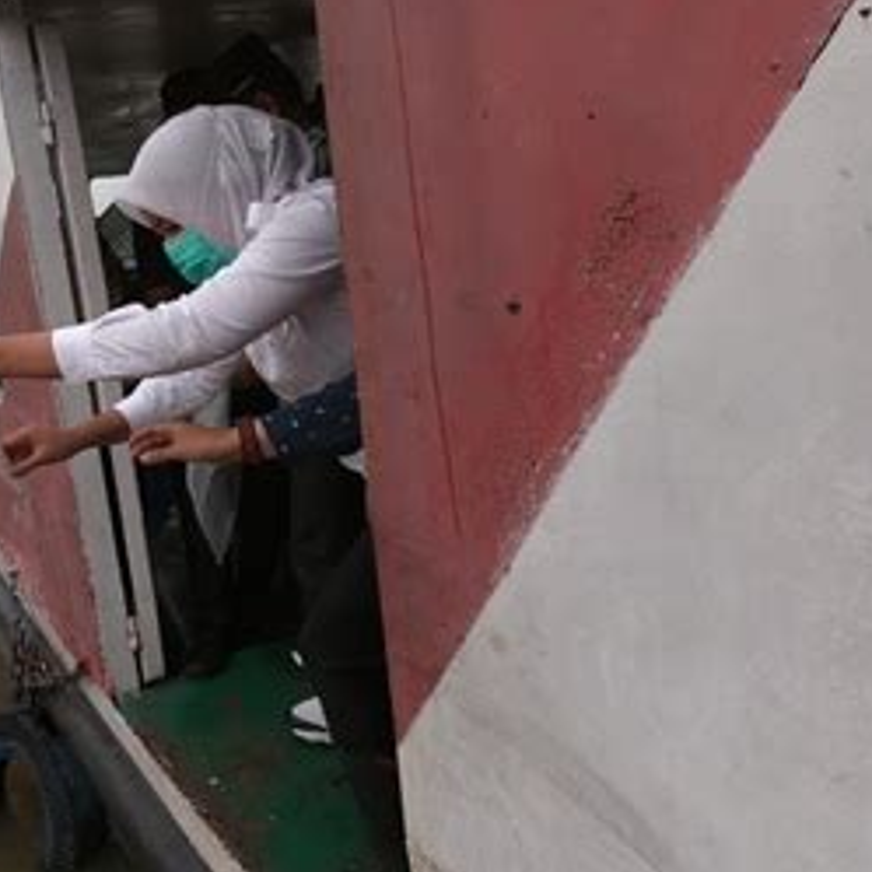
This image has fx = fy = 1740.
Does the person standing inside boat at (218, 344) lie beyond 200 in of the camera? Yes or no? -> No
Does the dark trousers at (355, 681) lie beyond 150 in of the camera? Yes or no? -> No
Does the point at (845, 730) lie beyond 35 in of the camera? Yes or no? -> Yes
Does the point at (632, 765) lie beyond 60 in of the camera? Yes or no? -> Yes
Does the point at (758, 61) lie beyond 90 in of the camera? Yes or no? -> No
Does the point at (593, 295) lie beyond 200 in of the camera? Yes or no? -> No
